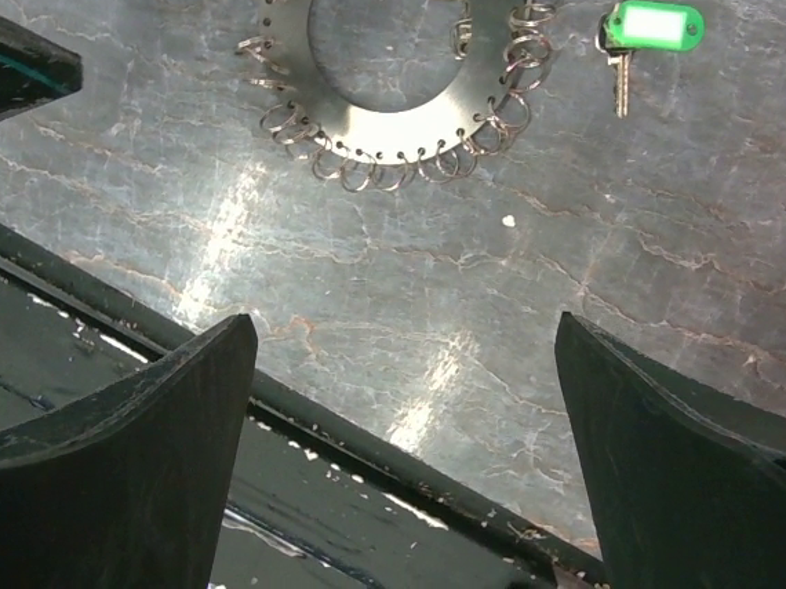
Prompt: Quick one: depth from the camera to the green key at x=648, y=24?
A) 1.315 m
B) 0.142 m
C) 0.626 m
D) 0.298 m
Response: D)

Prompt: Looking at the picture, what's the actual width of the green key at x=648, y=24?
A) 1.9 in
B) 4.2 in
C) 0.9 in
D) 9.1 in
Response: C)

